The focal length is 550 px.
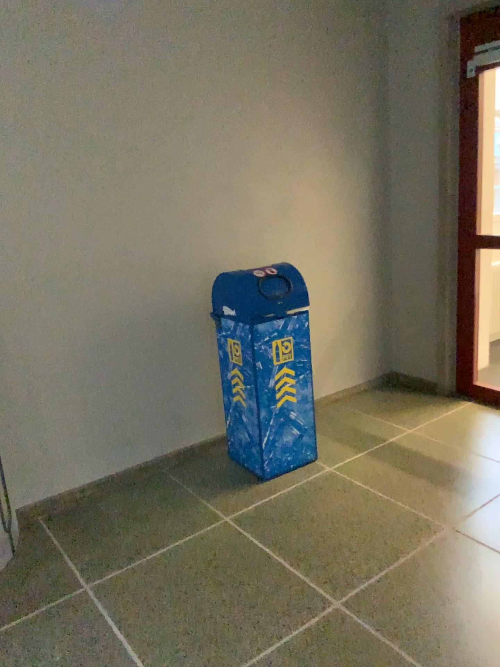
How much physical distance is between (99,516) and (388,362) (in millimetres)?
2406

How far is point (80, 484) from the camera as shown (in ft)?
9.42

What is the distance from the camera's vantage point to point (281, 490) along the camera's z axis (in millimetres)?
2789

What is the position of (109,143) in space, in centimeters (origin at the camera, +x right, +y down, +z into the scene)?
(-68, -89, 269)

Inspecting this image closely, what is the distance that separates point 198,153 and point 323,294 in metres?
1.26

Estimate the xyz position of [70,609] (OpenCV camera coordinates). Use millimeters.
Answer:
(-671, 1065, 2074)

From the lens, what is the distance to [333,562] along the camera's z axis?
221 cm

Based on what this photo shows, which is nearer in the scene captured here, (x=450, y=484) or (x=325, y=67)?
(x=450, y=484)

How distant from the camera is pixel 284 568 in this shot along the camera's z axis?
7.25 ft

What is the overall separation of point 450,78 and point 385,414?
84.1 inches

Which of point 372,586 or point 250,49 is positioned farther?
point 250,49

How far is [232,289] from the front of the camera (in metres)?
2.77

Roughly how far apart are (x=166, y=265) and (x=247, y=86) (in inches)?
44.2

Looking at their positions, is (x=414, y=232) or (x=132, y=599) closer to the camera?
(x=132, y=599)

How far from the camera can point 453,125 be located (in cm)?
342

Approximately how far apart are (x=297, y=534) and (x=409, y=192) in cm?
243

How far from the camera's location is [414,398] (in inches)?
152

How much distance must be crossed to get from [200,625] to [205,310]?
1657 mm

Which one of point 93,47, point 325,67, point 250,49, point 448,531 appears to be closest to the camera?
point 448,531

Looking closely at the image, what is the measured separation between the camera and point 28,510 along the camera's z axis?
2.72 metres

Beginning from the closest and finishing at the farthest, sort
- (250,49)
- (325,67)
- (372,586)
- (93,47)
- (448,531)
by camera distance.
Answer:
1. (372,586)
2. (448,531)
3. (93,47)
4. (250,49)
5. (325,67)

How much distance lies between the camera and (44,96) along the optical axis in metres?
2.49

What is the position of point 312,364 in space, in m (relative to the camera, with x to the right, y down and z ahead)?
(0.43, 0.26, 3.73)
